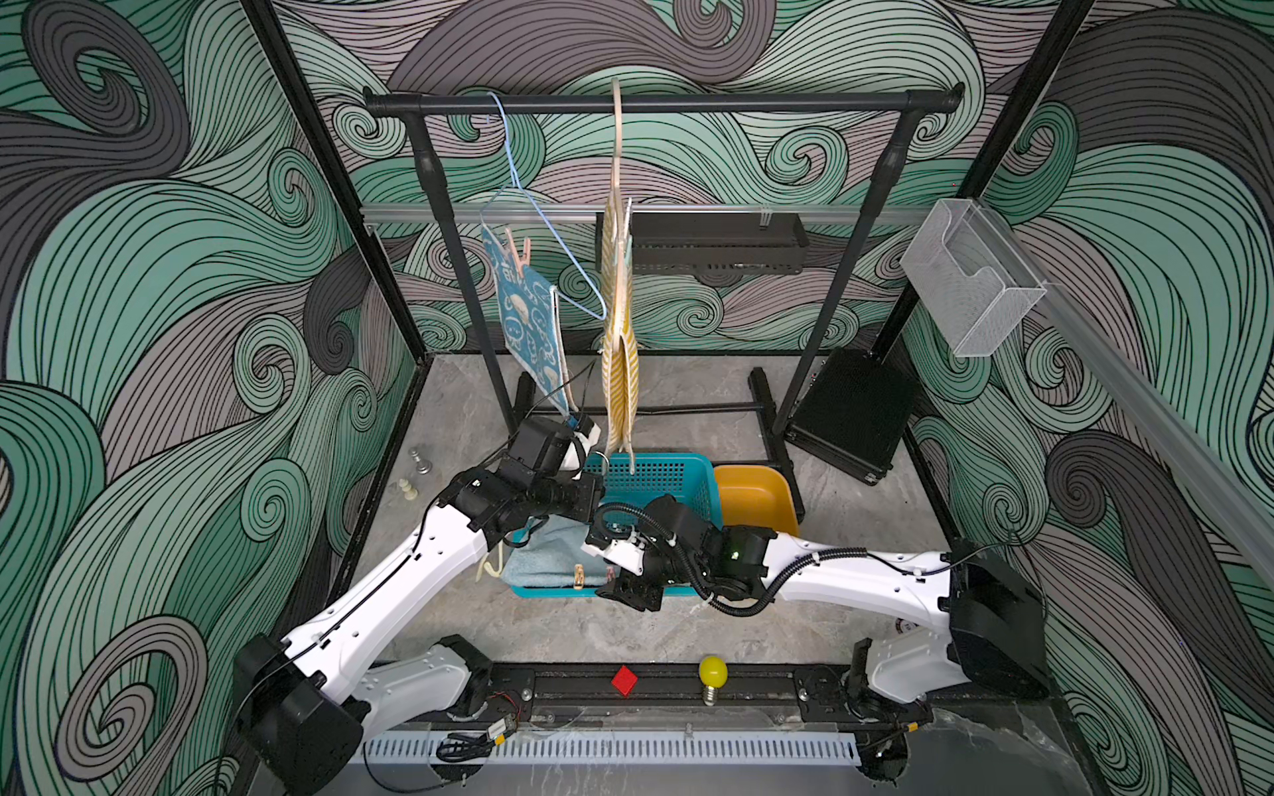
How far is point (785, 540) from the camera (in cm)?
55.5
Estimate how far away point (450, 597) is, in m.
0.848
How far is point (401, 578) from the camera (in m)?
0.453
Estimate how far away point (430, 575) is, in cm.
46.0
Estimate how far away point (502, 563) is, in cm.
76.2
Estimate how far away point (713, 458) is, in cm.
103.8
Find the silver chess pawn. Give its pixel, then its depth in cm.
(424, 467), 100.4 cm
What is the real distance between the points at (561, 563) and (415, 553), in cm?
38.1
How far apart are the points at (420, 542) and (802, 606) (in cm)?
66.4
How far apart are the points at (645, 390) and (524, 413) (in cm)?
29.3
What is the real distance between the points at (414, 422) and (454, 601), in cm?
43.3
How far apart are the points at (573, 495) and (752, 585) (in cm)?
25.5
